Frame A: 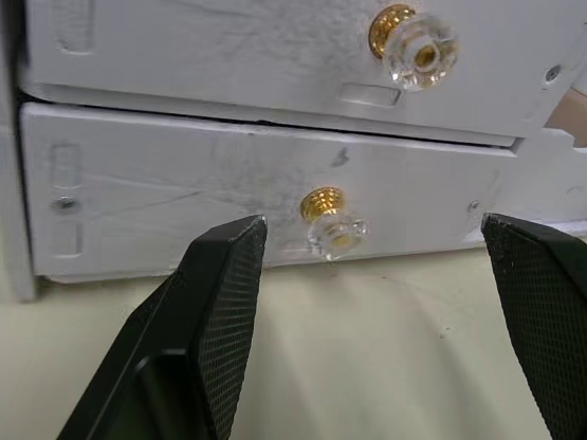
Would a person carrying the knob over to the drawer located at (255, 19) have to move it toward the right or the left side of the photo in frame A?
left
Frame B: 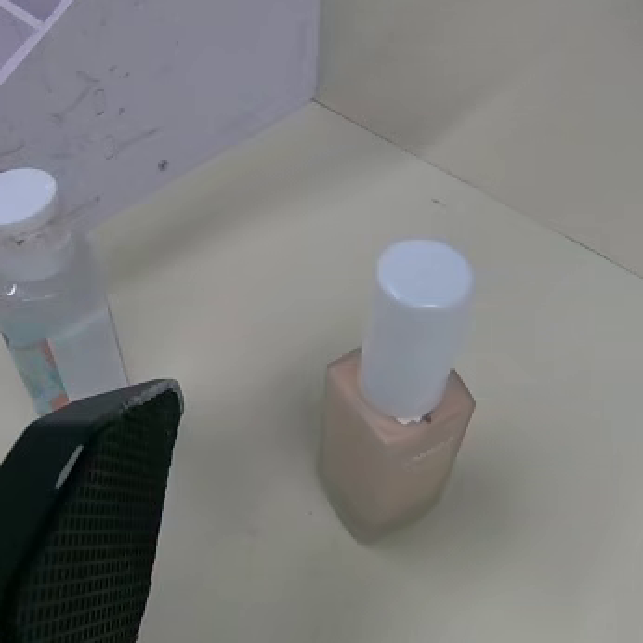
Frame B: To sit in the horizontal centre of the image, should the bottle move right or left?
right
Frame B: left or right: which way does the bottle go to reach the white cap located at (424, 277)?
right
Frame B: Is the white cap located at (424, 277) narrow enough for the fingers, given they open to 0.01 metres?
no
